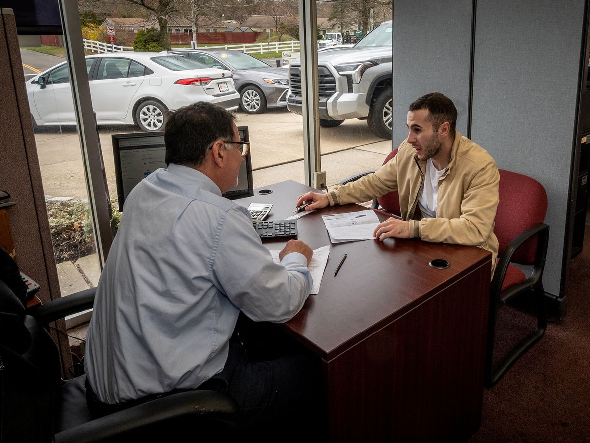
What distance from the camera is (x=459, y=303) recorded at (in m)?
1.60

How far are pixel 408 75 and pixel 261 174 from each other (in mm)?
1601

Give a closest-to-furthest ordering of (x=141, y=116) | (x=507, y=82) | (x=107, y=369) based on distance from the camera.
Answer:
(x=107, y=369)
(x=507, y=82)
(x=141, y=116)

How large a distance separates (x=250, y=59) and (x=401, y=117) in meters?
1.21

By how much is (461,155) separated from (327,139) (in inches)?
79.7

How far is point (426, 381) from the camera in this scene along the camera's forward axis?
156 cm

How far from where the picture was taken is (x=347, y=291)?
147 cm

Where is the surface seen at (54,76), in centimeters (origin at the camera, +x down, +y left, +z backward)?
(-73, 122, -242)

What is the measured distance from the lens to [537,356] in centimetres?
231

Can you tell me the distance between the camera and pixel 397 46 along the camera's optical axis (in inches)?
118

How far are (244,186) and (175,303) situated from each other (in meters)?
1.16

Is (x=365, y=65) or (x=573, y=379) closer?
(x=573, y=379)

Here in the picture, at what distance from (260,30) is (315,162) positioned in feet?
3.36

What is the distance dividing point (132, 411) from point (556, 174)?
2.23 m

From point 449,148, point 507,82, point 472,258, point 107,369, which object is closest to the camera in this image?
point 107,369

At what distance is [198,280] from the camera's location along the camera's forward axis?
3.95 ft

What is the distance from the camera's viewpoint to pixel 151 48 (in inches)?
113

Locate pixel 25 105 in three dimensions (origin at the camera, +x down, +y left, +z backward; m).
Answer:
(-0.45, 1.05, -1.86)

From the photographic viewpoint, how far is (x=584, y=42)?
86.0 inches

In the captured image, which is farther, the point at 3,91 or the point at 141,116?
the point at 141,116

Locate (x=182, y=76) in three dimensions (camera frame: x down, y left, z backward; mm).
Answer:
(-926, 718, -3066)

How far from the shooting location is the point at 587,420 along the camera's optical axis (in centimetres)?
190

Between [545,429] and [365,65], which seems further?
[365,65]
